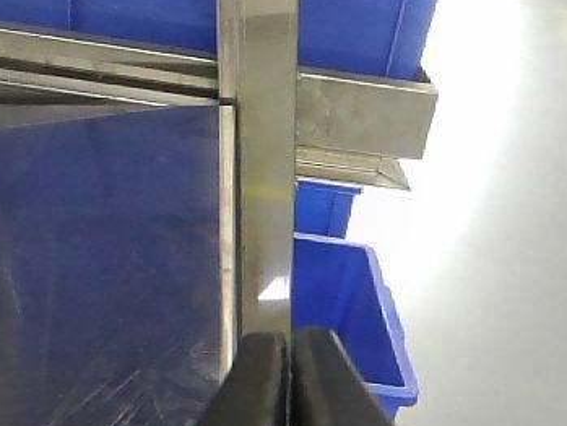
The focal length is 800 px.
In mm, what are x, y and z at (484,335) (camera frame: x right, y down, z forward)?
(431, 262, 1731)

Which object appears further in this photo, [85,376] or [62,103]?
[62,103]

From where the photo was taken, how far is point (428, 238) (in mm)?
2095

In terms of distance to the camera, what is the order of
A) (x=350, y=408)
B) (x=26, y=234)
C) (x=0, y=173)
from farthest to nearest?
(x=0, y=173) > (x=26, y=234) > (x=350, y=408)

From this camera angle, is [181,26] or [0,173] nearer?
[0,173]

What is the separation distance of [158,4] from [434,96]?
0.861ft

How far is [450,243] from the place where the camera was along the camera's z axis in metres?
2.071

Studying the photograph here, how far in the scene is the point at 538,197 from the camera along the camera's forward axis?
7.571 feet

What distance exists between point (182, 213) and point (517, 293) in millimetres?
1513

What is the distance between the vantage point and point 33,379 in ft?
1.148

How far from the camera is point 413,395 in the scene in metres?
1.014

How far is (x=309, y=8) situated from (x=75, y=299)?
416 mm

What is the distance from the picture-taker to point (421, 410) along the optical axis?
1526 millimetres

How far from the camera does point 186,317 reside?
397 millimetres

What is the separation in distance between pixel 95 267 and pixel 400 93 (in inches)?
15.13

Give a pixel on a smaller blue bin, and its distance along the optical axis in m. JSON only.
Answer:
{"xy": [359, 314], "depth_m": 1.264}

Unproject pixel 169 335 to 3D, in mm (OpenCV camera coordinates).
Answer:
(-54, 58, 383)

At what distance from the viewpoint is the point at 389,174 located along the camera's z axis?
0.784 m
